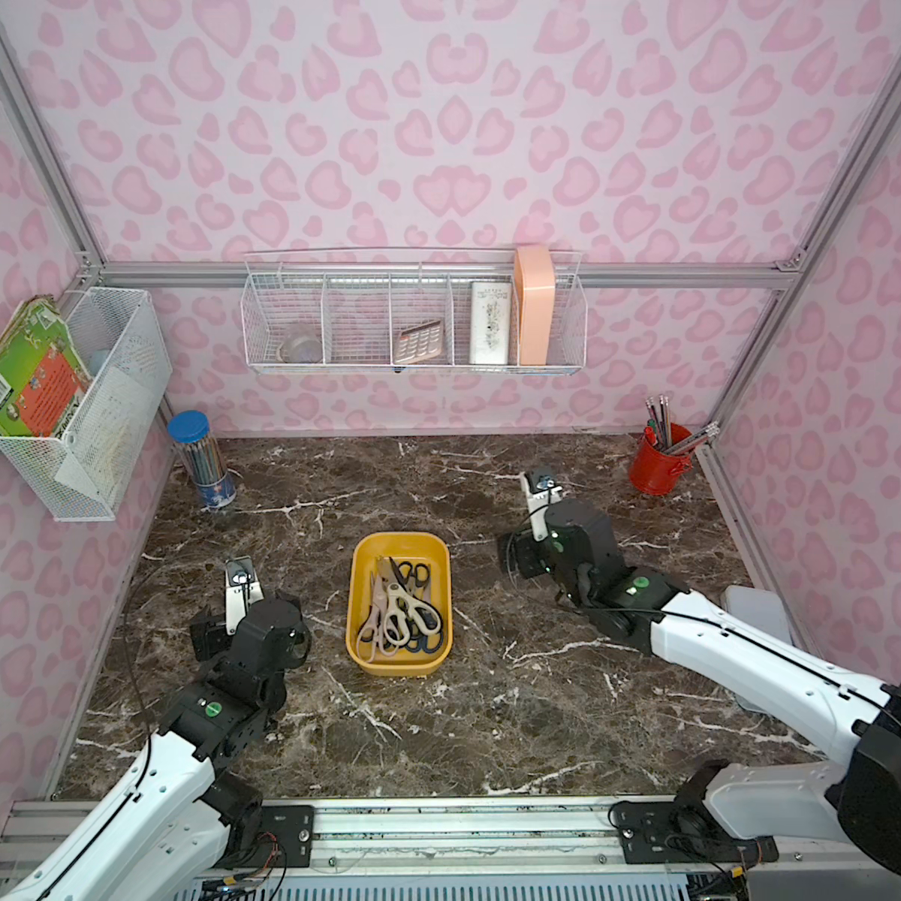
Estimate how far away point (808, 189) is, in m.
0.887
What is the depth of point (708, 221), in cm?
92.8
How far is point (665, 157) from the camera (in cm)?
85.2
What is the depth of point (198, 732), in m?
0.542
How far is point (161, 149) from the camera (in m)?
0.839
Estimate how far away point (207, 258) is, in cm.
96.6
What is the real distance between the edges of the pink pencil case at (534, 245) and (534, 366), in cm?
18.6
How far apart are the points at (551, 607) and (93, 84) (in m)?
1.041
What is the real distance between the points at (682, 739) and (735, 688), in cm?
38.6
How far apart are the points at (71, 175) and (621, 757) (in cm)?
119.5
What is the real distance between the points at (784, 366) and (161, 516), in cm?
121.9
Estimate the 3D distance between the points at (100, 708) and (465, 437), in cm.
82.8
